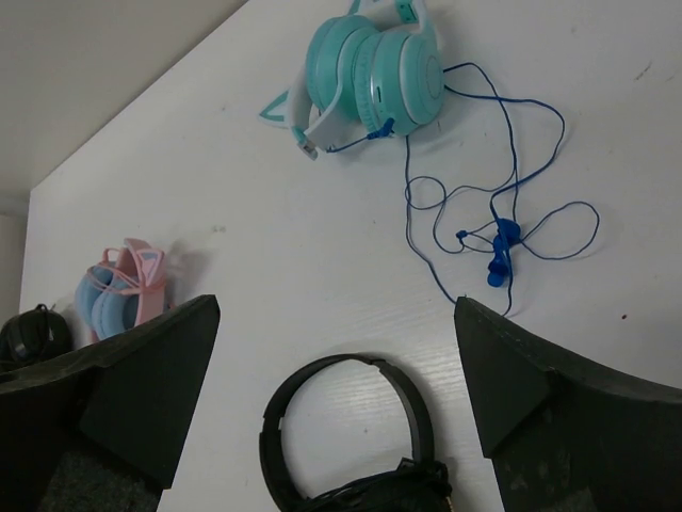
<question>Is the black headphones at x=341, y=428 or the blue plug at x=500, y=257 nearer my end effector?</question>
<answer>The blue plug</answer>
